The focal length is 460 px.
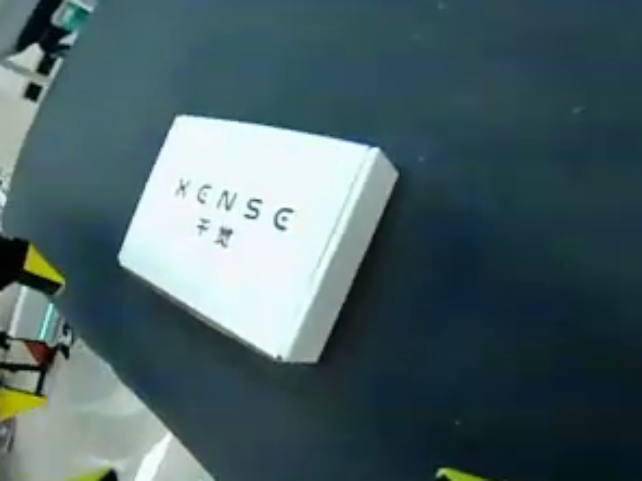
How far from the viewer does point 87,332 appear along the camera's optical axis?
0.442m

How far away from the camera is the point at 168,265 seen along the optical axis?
343 mm

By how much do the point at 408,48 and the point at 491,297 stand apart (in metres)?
0.201

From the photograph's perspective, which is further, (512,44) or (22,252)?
(512,44)

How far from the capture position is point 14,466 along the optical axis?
179.7 cm

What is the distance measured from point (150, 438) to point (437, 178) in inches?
55.17

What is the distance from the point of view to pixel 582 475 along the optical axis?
0.199m

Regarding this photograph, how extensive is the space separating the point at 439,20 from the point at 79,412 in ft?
6.130

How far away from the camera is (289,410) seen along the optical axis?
0.300 metres

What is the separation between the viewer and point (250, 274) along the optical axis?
11.83 inches

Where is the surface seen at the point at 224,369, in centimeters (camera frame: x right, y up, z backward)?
(-7.4, -10.0, -33.7)

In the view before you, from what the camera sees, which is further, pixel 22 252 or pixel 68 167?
pixel 68 167

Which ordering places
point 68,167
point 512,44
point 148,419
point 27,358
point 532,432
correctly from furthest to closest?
point 27,358 > point 148,419 > point 68,167 > point 512,44 > point 532,432

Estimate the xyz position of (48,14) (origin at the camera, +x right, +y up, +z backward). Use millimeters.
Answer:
(-762, 705, -1044)

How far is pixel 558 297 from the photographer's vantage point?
0.237m

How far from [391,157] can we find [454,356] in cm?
14.2

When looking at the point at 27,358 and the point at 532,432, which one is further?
the point at 27,358

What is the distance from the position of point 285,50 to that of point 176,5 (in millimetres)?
249

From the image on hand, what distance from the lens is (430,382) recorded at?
0.260m

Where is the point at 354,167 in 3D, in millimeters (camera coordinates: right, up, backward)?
(21, 45, -282)

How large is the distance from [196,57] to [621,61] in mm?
416

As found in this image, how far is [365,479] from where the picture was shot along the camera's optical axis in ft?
0.853

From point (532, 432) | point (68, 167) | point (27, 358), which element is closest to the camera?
point (532, 432)
